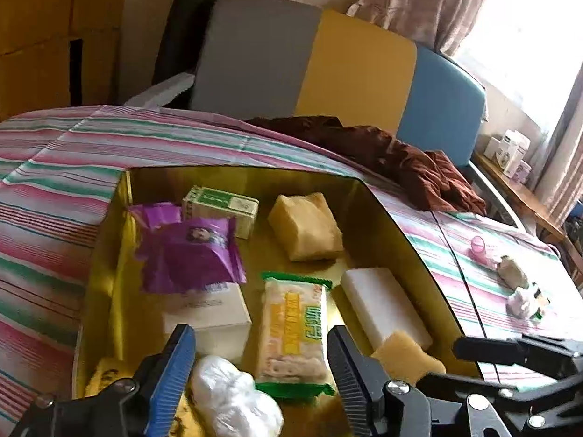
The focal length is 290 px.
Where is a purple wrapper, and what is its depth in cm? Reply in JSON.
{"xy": [195, 253], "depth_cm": 15.5}
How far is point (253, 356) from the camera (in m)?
0.207
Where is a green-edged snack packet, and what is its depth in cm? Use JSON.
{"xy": [290, 369], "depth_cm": 17.7}
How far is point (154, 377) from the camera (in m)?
0.081
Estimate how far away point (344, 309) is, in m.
0.254
